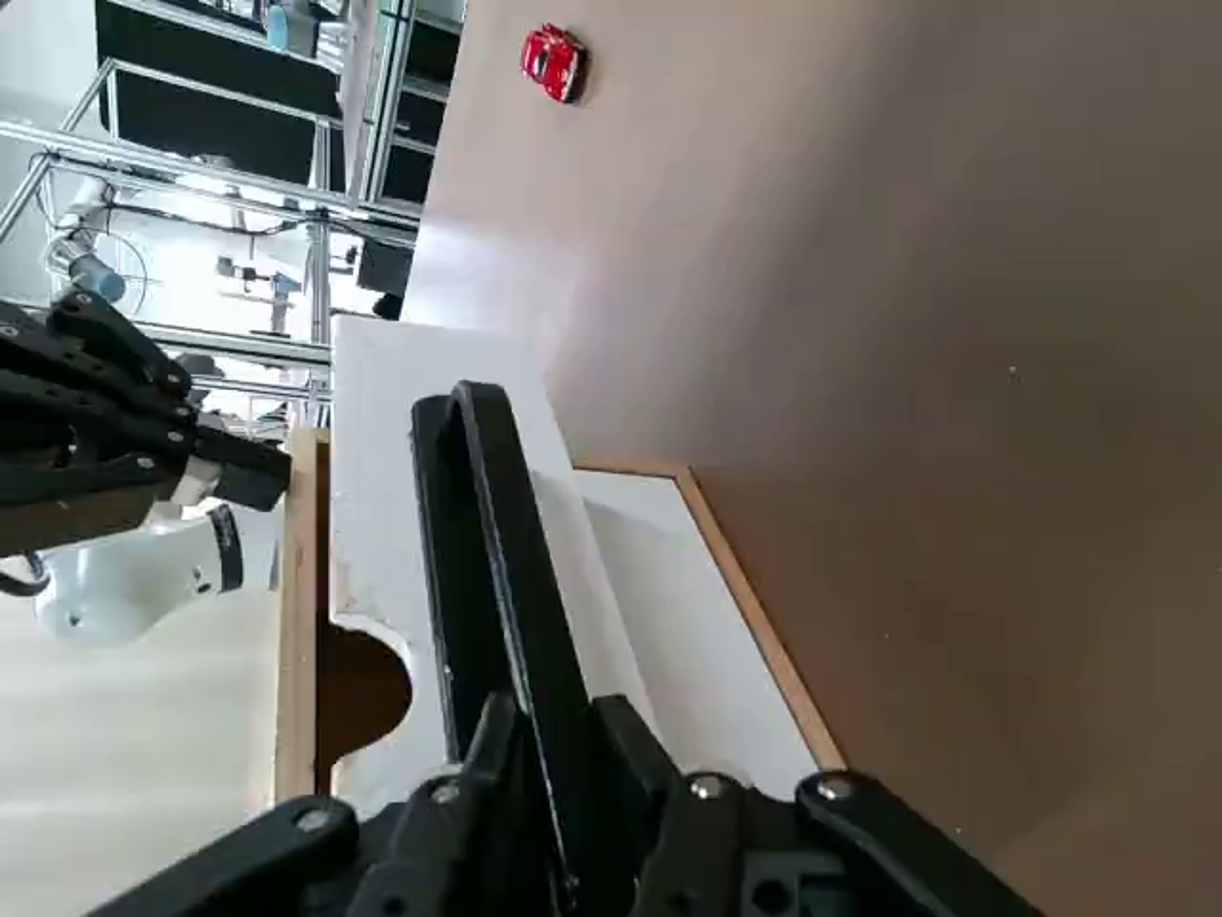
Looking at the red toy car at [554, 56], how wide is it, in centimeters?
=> 4.5 centimeters.
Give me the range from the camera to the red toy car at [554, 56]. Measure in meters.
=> 0.619 meters.
